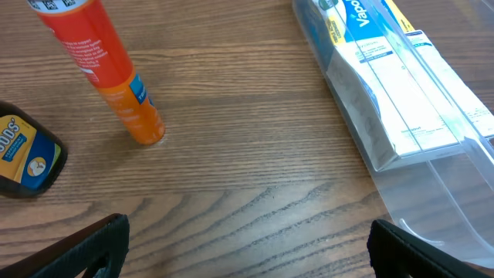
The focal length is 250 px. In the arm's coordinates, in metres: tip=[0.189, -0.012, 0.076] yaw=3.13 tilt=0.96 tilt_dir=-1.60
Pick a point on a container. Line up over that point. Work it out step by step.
Container: pixel (419, 120)
Going straight down, the gripper lands at: (243, 251)
Gap right in the picture ≈ 0.123 m
Gap up in the picture ≈ 0.081 m
Picture right, in the arm's axes = (cos(yaw), sin(yaw)) = (cos(3.13), sin(3.13)) = (-1.000, 0.012)
Picture up, in the arm's axes = (-sin(yaw), cos(yaw)) = (-0.012, -1.000)
Move = gap right × picture right + gap up × picture up = 0.123 × (-1.000, 0.012) + 0.081 × (-0.012, -1.000) = (-0.124, -0.080) m
Target = tip + move = (0.189, -0.012) + (-0.124, -0.080) = (0.065, -0.092) m
Distance to move = √((-0.124)² + (-0.080)²) = 0.148 m
Lined up before the move (within 0.02 m)? 0.148 ≥ 0.02, so no
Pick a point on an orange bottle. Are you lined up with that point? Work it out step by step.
Orange bottle: pixel (76, 18)
Going straight down, the gripper lands at: (243, 251)
Gap right in the picture ≈ -0.082 m
Gap up in the picture ≈ 0.090 m
Picture right, in the arm's axes = (cos(yaw), sin(yaw)) = (cos(3.13), sin(3.13)) = (-1.000, 0.012)
Picture up, in the arm's axes = (-sin(yaw), cos(yaw)) = (-0.012, -1.000)
Move = gap right × picture right + gap up × picture up = -0.082 × (-1.000, 0.012) + 0.090 × (-0.012, -1.000) = (0.081, -0.091) m
Target = tip + move = (0.189, -0.012) + (0.081, -0.091) = (0.270, -0.103) m
Distance to move = √(0.081² + (-0.091)²) = 0.122 m
Lined up (within 0.02 m)? 0.122 ≥ 0.02, so no
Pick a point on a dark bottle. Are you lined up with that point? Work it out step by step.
Dark bottle: pixel (33, 150)
Going straight down, the gripper lands at: (243, 251)
Gap right in the picture ≈ -0.149 m
Gap up in the picture ≈ 0.060 m
Picture right, in the arm's axes = (cos(yaw), sin(yaw)) = (cos(3.13), sin(3.13)) = (-1.000, 0.012)
Picture up, in the arm's axes = (-sin(yaw), cos(yaw)) = (-0.012, -1.000)
Move = gap right × picture right + gap up × picture up = -0.149 × (-1.000, 0.012) + 0.060 × (-0.012, -1.000) = (0.148, -0.062) m
Target = tip + move = (0.189, -0.012) + (0.148, -0.062) = (0.337, -0.074) m
Distance to move = √(0.148² + (-0.062)²) = 0.160 m
Lined up (within 0.02 m)? 0.160 ≥ 0.02, so no
